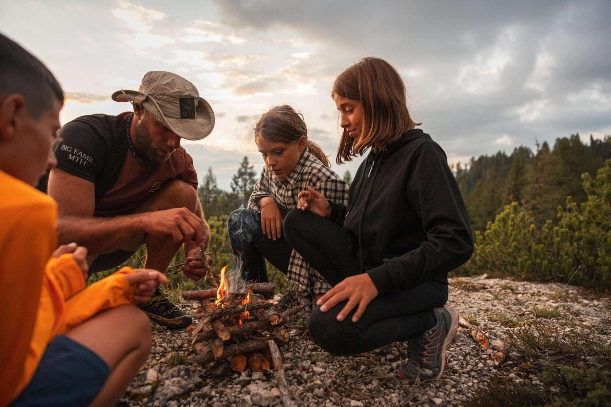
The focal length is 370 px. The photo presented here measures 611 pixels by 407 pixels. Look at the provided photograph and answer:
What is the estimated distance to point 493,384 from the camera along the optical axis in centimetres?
240

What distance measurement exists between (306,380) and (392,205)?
1306mm

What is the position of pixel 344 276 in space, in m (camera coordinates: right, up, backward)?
(0.33, -0.62, -3.17)

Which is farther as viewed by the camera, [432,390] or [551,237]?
[551,237]

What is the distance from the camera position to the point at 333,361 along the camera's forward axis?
8.93 feet

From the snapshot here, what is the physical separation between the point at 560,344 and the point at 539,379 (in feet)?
2.15

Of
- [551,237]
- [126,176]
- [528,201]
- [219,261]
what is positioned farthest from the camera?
[528,201]

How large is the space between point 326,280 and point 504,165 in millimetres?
83793

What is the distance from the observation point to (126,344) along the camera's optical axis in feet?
5.49

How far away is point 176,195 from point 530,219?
8439 millimetres

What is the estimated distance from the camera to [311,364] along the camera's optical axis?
2686 mm

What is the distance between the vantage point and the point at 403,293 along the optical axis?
241 centimetres

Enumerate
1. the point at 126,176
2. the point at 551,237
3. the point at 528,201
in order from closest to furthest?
the point at 126,176 < the point at 551,237 < the point at 528,201

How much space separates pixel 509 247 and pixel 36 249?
830cm

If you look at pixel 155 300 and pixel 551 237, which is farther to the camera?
pixel 551 237

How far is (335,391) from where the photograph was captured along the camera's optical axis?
2.37 metres

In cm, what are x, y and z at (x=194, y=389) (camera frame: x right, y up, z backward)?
(-69, -115, -231)

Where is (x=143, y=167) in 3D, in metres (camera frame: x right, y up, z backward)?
(-1.44, 0.32, -3.33)

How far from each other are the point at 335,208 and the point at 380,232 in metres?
0.82

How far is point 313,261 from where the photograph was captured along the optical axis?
127 inches

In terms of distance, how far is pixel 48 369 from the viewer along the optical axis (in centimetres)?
140

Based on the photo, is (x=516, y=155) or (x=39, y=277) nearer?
(x=39, y=277)

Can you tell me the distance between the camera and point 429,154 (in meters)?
2.44
